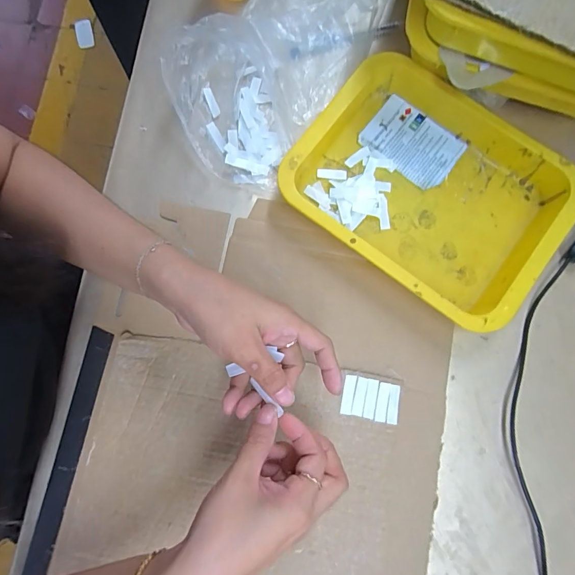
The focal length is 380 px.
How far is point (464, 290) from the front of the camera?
1.276 feet

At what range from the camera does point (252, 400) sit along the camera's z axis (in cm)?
29.5

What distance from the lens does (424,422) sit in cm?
36.9

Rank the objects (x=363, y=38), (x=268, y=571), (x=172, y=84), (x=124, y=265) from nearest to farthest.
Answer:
(x=124, y=265)
(x=268, y=571)
(x=172, y=84)
(x=363, y=38)

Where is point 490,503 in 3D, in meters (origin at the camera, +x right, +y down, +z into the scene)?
(0.188, 0.200, 0.360)

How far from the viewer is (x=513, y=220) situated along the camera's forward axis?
408 millimetres

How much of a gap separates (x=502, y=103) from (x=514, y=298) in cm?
22.5

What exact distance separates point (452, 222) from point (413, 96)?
0.473 ft

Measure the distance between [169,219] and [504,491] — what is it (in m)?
0.42

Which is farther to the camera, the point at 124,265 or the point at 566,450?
the point at 566,450

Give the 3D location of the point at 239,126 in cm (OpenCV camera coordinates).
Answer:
(-5.3, -17.5, 41.9)

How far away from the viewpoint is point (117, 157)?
0.42 meters

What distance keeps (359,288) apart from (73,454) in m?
0.32

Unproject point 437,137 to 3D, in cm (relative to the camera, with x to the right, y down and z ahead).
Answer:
(16.2, -16.3, 42.1)

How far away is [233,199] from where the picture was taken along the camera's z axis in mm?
407

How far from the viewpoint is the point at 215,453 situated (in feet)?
1.17

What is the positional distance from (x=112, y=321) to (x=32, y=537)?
207 mm

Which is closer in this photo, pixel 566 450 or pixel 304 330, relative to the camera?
pixel 304 330

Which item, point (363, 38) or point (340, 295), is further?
point (363, 38)

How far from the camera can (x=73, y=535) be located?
1.128ft

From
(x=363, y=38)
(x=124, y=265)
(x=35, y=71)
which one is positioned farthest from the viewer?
(x=35, y=71)

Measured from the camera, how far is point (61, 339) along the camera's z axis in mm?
384

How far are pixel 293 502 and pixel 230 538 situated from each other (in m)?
0.04
